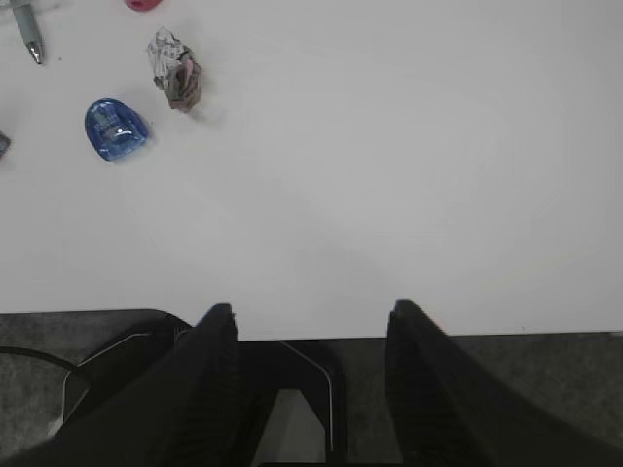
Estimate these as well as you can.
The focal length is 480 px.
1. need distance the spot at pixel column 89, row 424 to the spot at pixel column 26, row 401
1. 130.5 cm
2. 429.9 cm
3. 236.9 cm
1
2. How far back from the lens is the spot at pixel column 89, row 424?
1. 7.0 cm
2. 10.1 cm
1
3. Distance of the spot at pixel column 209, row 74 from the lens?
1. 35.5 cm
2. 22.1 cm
1
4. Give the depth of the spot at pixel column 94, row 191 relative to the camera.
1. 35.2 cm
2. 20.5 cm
1
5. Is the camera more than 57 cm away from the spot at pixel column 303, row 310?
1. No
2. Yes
1
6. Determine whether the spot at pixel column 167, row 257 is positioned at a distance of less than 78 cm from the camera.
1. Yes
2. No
1
